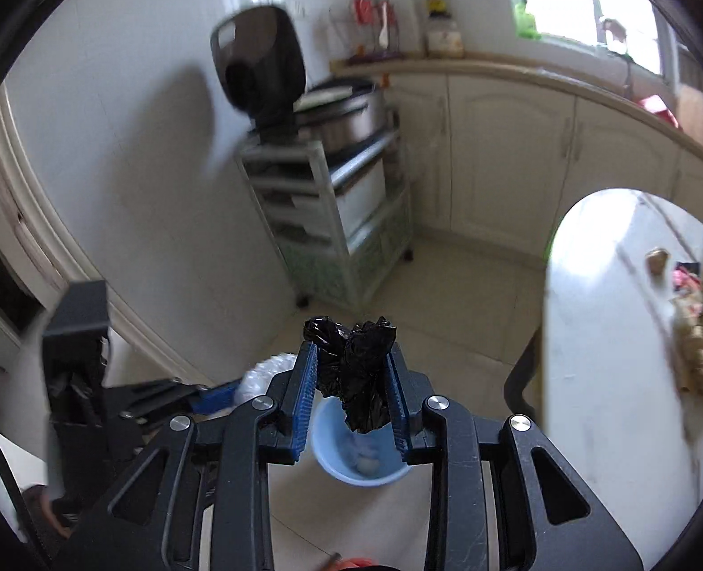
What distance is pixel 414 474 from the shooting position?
66.5 cm

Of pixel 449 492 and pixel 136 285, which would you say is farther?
pixel 136 285

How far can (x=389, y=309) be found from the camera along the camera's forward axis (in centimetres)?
108.3

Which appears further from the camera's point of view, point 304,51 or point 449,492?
point 304,51

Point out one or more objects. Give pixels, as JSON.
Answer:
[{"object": "bin", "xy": [337, 464]}]

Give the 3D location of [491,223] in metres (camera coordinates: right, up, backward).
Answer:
(0.561, 0.246, -0.995)

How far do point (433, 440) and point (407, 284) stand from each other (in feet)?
3.62

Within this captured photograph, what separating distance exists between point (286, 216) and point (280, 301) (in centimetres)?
40.4

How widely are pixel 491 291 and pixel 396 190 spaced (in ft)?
1.82

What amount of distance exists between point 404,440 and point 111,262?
0.74 meters

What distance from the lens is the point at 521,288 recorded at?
101.3 cm

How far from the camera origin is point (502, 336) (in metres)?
0.90

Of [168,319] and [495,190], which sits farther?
[495,190]

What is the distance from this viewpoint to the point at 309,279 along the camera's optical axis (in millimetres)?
996

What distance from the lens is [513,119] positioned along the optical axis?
643mm

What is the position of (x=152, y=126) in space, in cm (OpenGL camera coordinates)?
(-47.5, 38.2, -45.5)

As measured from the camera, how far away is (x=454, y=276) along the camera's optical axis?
3.695ft

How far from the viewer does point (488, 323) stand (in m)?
0.95
